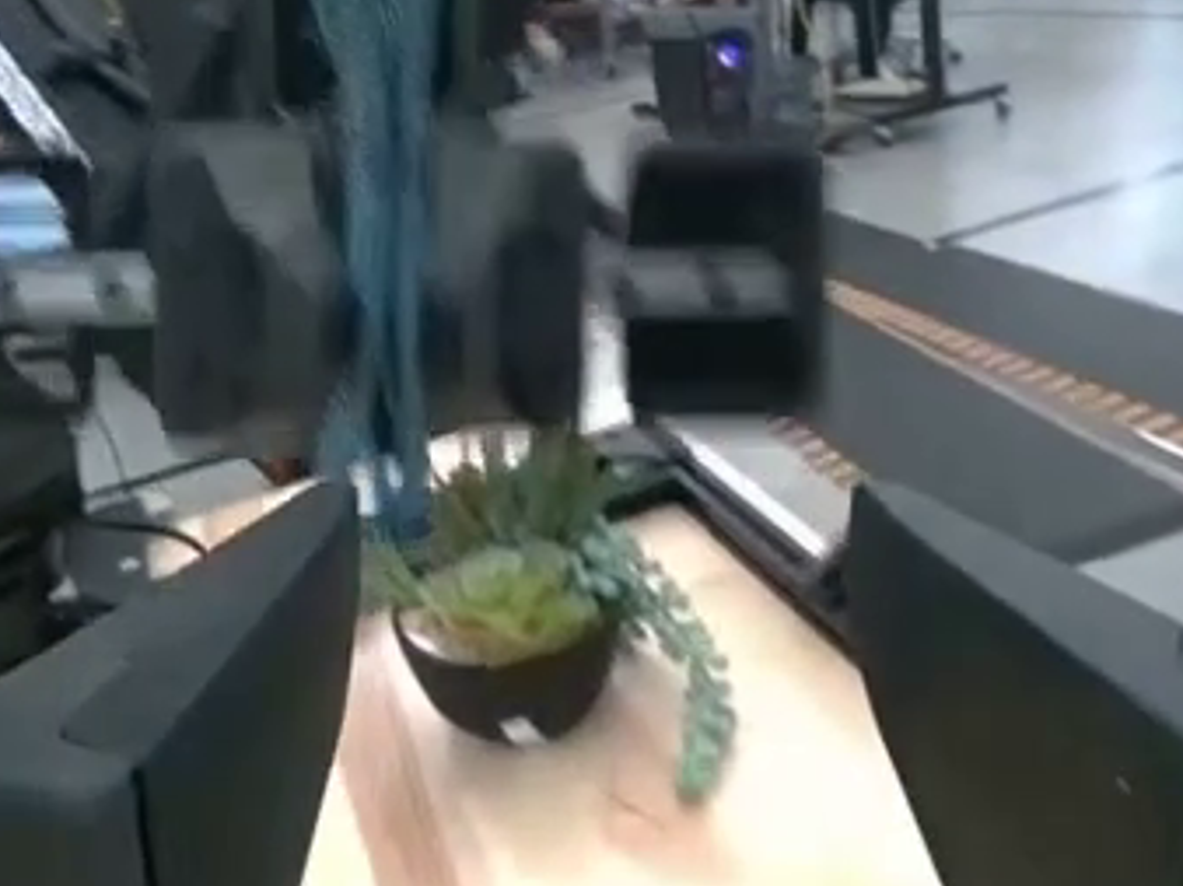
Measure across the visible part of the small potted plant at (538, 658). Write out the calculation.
Real span: about 11.6 cm
Edges: (446, 716), (669, 577)
Span in pixels = sqrt((669 - 446)^2 + (716 - 577)^2) = 263 px
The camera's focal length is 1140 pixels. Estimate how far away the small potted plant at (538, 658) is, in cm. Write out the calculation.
Distance from the camera = focal length * real span / span in pixels = 1140 * 11.6 / 263 = 50.3 cm
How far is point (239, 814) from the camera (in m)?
0.070
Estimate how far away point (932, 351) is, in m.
2.810
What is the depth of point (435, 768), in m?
0.494
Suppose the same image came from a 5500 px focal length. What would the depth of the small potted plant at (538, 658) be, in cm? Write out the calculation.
Distance from the camera = focal length * real span / span in pixels = 5500 * 11.6 / 263 = 242.6 cm
